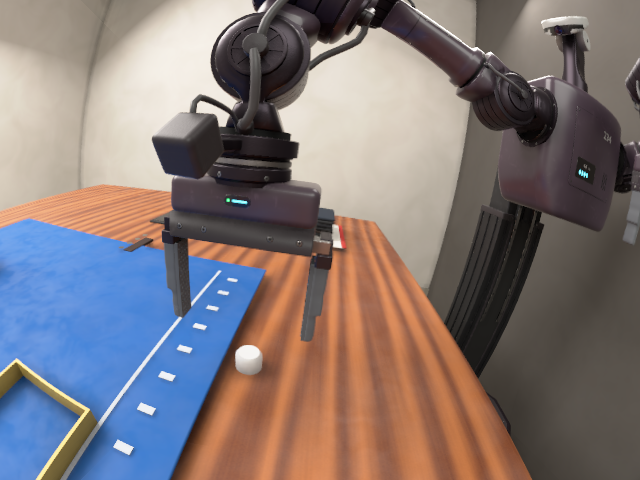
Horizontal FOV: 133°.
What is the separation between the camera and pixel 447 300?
1.777m

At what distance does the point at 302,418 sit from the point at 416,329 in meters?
0.232

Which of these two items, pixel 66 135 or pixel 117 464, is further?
pixel 66 135

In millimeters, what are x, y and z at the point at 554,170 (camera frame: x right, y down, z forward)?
(424, -126, 362)

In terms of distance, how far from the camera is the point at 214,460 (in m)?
0.151

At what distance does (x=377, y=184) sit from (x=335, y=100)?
0.664 metres

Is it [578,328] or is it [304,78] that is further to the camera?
[578,328]

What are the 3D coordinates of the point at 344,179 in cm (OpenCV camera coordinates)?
(17.2, -42.4, 190.1)

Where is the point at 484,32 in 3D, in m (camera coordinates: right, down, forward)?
(1.218, -1.537, 1.378)

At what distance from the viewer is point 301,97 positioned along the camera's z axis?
68.34 inches

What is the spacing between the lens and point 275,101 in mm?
171

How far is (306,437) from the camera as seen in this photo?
0.625 feet

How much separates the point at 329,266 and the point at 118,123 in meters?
2.542

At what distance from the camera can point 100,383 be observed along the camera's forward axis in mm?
169

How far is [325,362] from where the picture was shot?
289mm

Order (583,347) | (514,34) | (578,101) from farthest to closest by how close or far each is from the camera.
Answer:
1. (514,34)
2. (583,347)
3. (578,101)

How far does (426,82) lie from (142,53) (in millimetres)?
2287

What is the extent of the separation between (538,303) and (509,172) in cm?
81.2

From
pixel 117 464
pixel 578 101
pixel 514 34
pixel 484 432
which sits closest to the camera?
pixel 117 464

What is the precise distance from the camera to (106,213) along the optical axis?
645 millimetres

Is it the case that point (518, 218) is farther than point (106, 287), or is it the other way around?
point (518, 218)

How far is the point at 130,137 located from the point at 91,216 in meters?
1.715

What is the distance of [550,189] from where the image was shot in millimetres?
373
